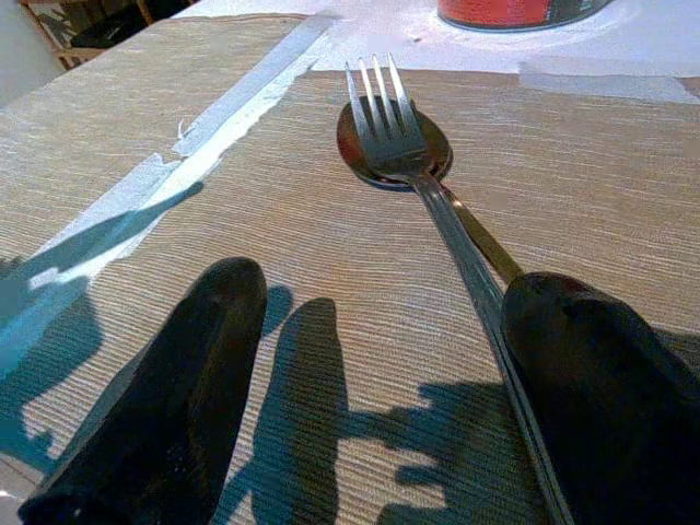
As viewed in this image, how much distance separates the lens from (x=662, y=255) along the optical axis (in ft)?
0.40

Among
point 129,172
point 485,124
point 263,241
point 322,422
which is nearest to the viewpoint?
point 322,422

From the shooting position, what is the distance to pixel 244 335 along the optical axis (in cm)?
8.6

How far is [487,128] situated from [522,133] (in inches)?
0.58

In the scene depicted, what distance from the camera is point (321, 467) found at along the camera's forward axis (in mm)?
100

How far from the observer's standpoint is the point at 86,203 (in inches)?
7.94

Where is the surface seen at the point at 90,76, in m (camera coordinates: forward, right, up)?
(0.331, -0.196, 0.139)

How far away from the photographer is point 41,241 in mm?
187

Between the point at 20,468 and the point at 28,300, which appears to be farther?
the point at 28,300

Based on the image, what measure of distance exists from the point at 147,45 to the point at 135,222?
25.2 cm

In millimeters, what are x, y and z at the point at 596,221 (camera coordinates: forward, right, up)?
(135, 77, 12)

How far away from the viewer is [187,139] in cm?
22.8

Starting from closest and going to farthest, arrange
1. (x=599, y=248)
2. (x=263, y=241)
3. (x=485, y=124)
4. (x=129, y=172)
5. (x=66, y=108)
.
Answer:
(x=599, y=248) < (x=263, y=241) < (x=485, y=124) < (x=129, y=172) < (x=66, y=108)

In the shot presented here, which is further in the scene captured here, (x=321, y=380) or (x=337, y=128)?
(x=337, y=128)

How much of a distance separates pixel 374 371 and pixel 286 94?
184 mm

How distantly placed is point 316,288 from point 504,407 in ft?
0.21

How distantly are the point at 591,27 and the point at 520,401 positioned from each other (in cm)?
23.7

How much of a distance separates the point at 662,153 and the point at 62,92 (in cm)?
36.6

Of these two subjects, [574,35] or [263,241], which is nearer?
[263,241]

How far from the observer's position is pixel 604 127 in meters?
0.17

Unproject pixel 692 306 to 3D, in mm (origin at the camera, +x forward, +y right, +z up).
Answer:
(110, 87, -12)

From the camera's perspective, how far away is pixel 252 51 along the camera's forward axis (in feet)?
1.01

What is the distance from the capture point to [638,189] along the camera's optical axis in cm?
14.1
